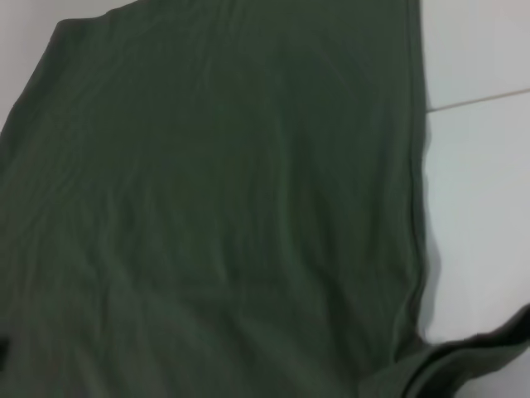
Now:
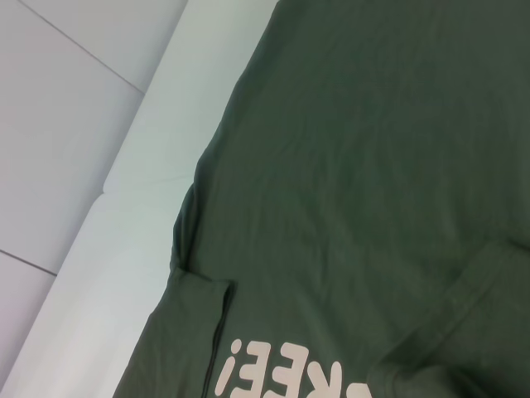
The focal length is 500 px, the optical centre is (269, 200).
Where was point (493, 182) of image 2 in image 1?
[257, 222]
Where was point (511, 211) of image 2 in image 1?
[272, 249]
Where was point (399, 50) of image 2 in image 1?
[176, 87]
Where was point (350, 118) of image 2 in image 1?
[131, 156]
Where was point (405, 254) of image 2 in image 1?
[182, 299]
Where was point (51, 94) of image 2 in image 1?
out of view
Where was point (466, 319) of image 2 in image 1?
[235, 362]
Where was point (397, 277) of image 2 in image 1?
[174, 325]
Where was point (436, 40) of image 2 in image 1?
[209, 79]
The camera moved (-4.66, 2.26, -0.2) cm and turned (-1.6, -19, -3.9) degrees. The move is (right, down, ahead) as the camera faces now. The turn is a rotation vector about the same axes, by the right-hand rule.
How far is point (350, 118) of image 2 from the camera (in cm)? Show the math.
Same point in image 1: (131, 156)
Lens distortion: small
With the camera's turn undone = (131, 156) rotated by (1.6, 19, 3.9) degrees = (304, 140)
Disparity in x = 304 - 350 = -46 px
Pixels from centre = 304 - 269 = 35 px
Depth = (focal length * move right - pixels from centre * move ahead) / disparity = (500 * (-4.66) - 35 * (-0.2)) / (-46) = (-2330 - (-7)) / (-46) = -2323 / (-46) = 50.5 cm
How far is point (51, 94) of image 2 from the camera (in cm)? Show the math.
Same point in image 1: out of view, so can't triangulate
Depth by eye ≈ 89.1 cm
